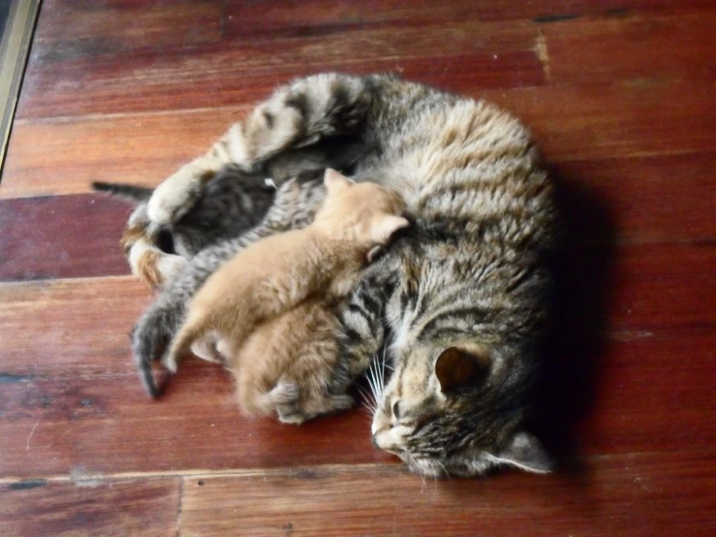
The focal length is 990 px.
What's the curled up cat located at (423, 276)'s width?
Probably around 31.0 cm.

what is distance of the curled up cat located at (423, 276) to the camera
It's roughly 68.1 cm from the lens.

